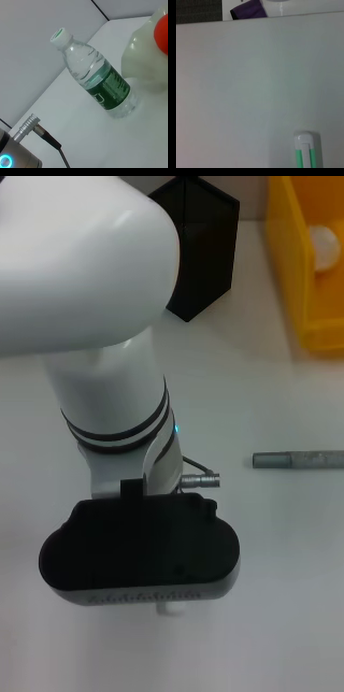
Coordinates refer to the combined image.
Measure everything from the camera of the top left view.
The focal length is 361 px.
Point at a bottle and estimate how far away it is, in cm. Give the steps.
Position in the image: (100, 77)
Edge pixels: (56, 32), (130, 112)
Apparent size = √((130 - 56)² + (112 - 32)²) = 109 px
Actual size ≈ 18.2 cm
Depth = focal length · actual size / apparent size = 361 · 18.2 / 109 = 60.3 cm
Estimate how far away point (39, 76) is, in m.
0.987
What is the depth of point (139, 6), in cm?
86.2
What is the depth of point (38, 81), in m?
0.989
